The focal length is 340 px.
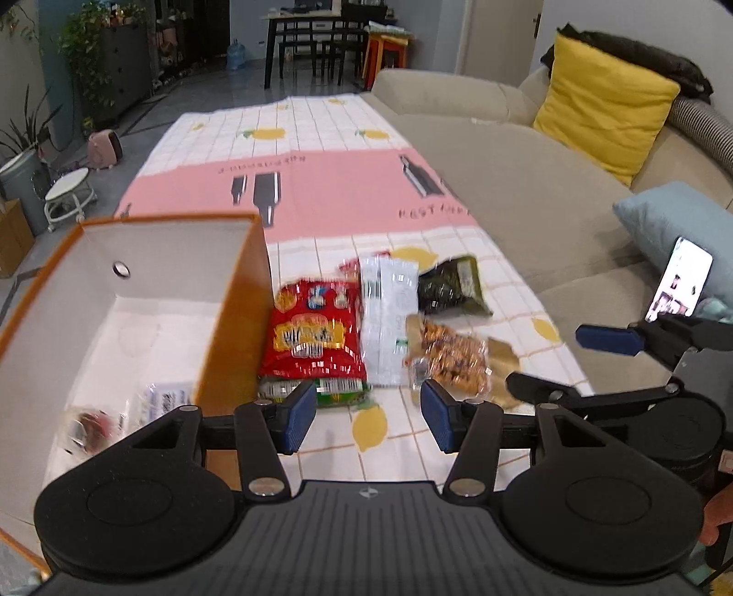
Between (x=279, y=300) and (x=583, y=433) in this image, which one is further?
(x=279, y=300)

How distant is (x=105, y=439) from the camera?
21.3 cm

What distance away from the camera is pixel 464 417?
10.7 cm

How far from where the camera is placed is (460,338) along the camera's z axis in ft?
1.020

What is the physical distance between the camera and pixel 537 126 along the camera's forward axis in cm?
94.2

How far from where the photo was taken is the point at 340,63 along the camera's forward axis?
2956 millimetres

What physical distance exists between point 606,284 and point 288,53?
4.736 meters

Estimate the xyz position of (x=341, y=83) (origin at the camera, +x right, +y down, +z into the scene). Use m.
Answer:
(-0.267, -2.167, 2.813)

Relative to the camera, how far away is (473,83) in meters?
0.990

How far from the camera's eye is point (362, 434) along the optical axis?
26.7 centimetres

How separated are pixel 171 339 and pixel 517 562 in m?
0.349

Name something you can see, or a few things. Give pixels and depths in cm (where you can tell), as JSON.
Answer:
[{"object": "table", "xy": [321, 184], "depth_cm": 52.9}, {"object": "long white wrapper", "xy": [385, 316], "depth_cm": 31.9}, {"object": "red crinkly snack bag", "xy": [313, 334], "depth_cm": 29.7}, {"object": "yellow cushion", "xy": [605, 101], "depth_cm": 67.3}, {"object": "green packet", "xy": [321, 389]}, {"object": "dark green seaweed-looking pouch", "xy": [451, 286], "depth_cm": 35.5}]

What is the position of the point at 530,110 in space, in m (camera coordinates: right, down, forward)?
(0.600, -0.725, 1.009)

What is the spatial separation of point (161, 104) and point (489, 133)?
319.6 centimetres

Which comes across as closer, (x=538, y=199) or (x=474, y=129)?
(x=538, y=199)

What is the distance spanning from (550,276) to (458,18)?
2.445 metres

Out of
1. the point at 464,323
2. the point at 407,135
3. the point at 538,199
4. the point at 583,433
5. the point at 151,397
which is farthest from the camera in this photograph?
the point at 407,135

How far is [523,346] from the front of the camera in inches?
13.30
